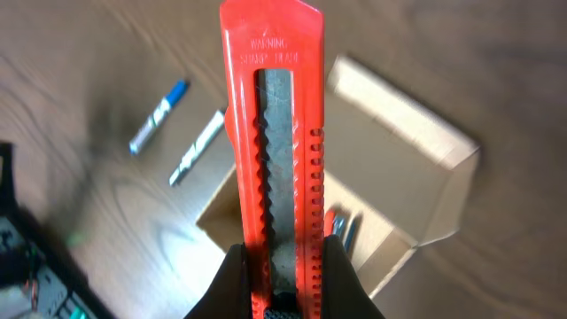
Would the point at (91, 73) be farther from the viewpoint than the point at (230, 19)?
Yes.
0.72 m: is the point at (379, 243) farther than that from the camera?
No.
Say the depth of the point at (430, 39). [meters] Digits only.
0.365
